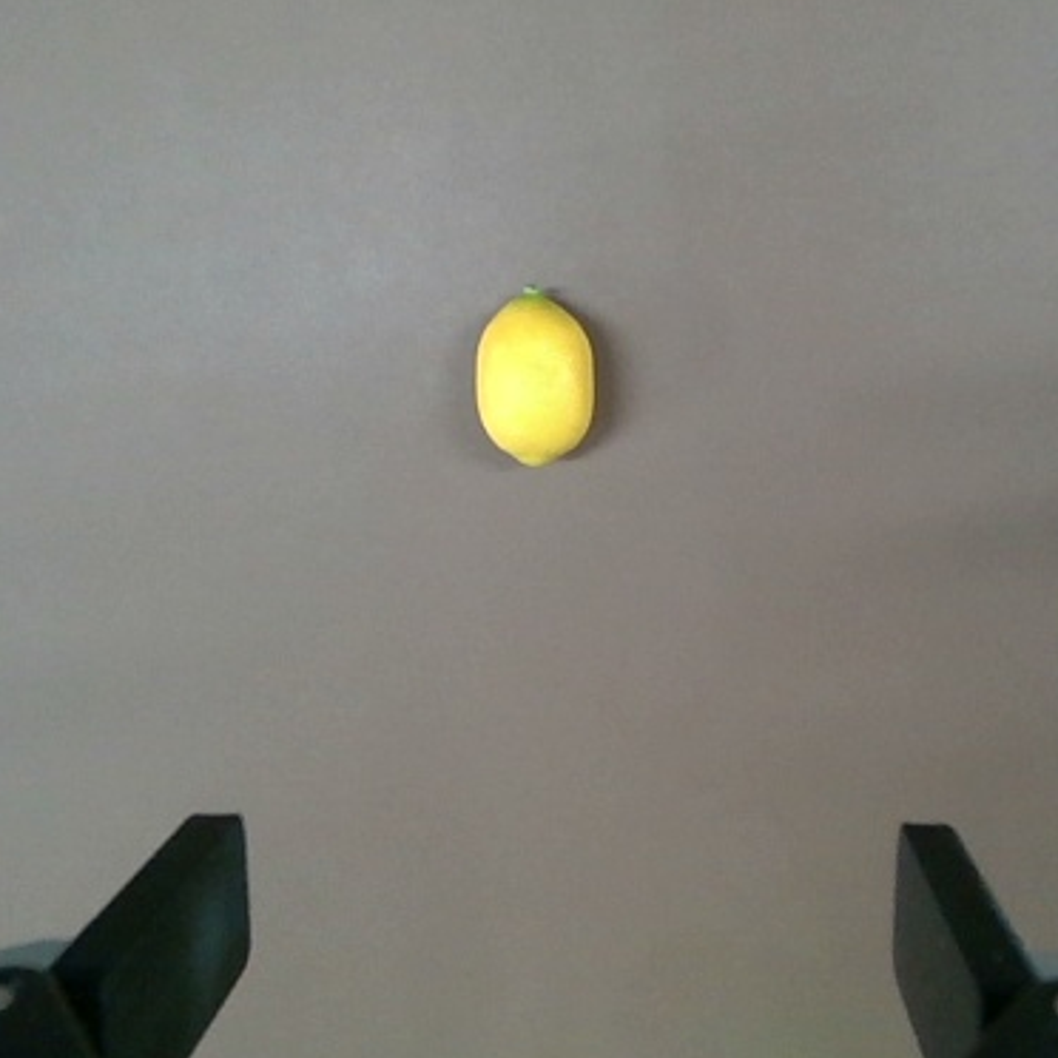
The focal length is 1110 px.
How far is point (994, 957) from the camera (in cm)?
11.5
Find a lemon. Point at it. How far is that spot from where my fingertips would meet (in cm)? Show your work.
Where the fingertips would meet: at (574, 878), depth ≈ 16.4 cm
Lemon: at (536, 371), depth ≈ 56.6 cm
Forward = object depth - fingertip depth = 56.6 - 16.4 = 40.2 cm
Right of the fingertips ≈ -4.4 cm
Down from the fingertips ≈ -10.9 cm
Total distance = √(forward² + right² + down²) = √(40.2² + (-4.4)² + (-10.9)²) = 41.9 cm
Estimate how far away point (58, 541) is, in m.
0.651
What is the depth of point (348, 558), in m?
0.642
